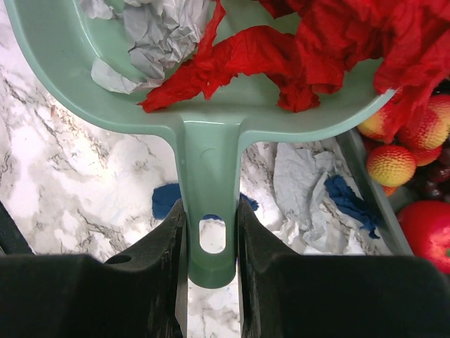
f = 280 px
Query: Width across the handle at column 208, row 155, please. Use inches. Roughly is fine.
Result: That'd be about 1 in.
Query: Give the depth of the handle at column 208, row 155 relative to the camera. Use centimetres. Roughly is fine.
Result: 11 cm.
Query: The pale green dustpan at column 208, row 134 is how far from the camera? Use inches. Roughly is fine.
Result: It's about 4 in away.
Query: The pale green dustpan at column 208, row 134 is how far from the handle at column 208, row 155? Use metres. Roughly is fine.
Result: Approximately 0.01 m.
